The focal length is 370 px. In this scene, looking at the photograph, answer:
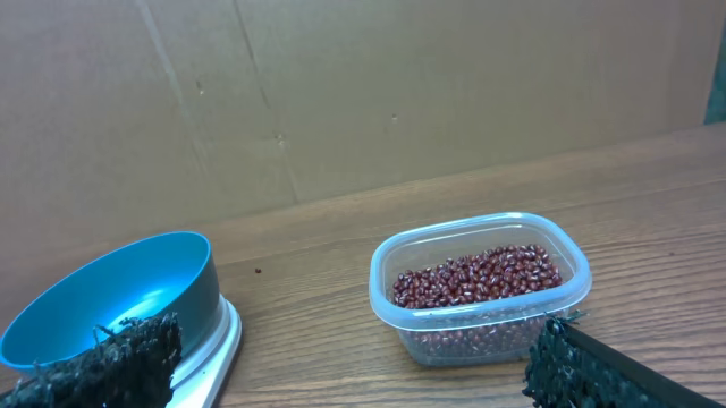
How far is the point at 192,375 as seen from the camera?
1.008 feet

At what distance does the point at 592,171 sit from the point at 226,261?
20.95 inches

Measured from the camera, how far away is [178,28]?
538mm

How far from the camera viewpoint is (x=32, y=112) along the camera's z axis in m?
0.601

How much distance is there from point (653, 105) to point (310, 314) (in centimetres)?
59.0

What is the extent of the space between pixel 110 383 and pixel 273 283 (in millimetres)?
389

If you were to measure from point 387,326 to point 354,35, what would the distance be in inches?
15.94

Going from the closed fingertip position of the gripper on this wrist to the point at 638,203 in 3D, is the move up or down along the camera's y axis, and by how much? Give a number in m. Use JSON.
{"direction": "up", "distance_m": 0.034}

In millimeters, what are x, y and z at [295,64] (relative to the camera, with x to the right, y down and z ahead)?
(-96, -208, 552)

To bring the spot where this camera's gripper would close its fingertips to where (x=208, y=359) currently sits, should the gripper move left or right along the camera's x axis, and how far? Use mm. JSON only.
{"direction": "left", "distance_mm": 133}

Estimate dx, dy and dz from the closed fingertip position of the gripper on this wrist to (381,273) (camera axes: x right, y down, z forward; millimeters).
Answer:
(18, 24, 212)

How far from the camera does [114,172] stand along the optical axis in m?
0.642

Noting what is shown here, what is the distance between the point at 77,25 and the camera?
21.32 inches

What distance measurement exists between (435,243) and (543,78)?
14.34 inches

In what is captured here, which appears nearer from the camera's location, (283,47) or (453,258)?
(453,258)

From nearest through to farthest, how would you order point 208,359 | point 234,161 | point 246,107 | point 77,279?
1. point 208,359
2. point 77,279
3. point 246,107
4. point 234,161

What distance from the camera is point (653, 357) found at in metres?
0.257

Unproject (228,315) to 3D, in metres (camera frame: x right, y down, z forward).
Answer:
(-0.129, 0.112, 0.361)

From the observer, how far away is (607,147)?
22.30 inches

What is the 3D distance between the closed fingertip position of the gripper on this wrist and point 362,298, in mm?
297

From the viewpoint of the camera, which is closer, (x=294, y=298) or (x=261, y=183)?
(x=294, y=298)

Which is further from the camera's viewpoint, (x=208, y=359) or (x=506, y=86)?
(x=506, y=86)

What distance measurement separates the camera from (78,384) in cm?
6.1

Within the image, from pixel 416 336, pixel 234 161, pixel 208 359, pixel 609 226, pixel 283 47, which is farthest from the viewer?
pixel 234 161

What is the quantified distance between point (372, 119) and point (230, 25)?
249mm

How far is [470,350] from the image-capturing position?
26.8 centimetres

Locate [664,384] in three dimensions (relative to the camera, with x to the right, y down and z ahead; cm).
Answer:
(5.2, 3.1, 6.2)
